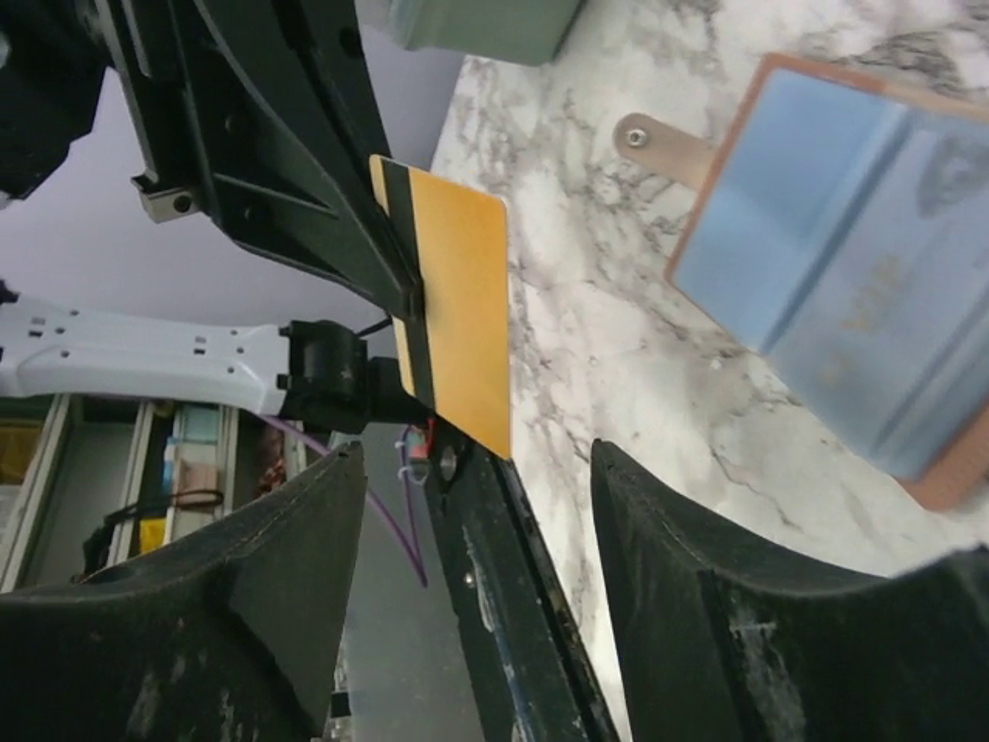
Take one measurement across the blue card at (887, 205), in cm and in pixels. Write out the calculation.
Real size ~ 10.2 cm
Opposite edges: (798, 394), (938, 100)
Apparent size = sqrt((938 - 798)**2 + (394 - 100)**2) = 326 px
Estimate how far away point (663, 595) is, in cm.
8.1
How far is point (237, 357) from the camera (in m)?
0.48
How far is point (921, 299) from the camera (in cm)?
17.6
